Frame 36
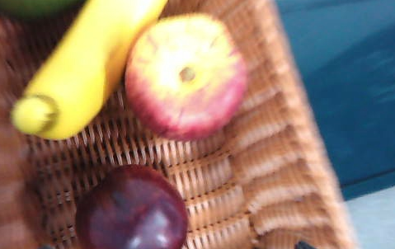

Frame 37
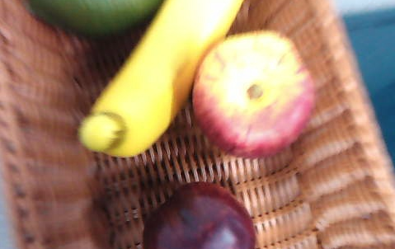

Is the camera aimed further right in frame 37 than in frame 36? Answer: no
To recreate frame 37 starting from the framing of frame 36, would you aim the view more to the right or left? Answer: left
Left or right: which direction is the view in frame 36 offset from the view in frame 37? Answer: right
